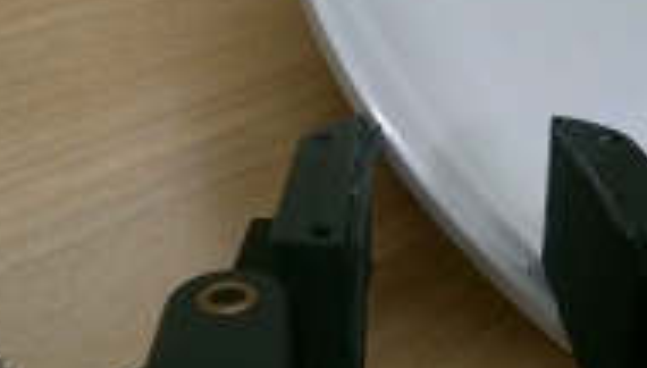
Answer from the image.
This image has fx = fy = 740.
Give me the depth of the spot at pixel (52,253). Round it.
Approx. 12cm
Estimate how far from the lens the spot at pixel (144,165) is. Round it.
Approx. 14cm
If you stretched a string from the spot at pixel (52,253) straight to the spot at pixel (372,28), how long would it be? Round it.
Approx. 6cm
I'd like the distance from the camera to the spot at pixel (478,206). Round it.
Approx. 10cm
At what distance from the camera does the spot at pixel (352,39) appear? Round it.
Approx. 11cm
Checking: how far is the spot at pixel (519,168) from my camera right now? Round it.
Approx. 14cm
